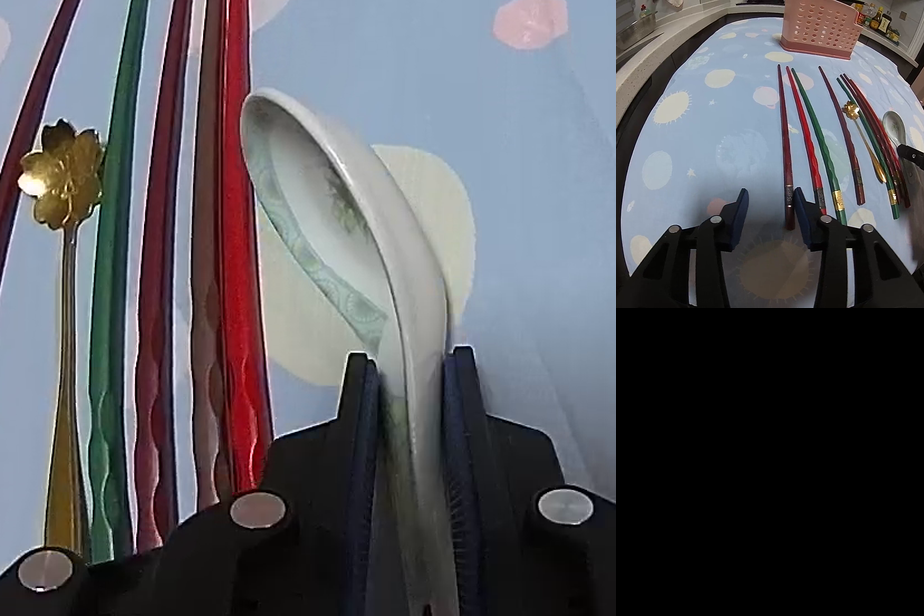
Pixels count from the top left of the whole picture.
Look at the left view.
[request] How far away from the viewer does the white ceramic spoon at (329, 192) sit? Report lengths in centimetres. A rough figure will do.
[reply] 14
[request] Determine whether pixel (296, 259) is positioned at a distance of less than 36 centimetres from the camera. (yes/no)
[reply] yes
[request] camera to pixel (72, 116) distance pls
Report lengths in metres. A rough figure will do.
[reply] 0.19
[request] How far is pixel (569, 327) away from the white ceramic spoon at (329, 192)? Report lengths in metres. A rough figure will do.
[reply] 0.06
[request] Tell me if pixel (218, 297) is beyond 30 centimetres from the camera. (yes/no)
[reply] no
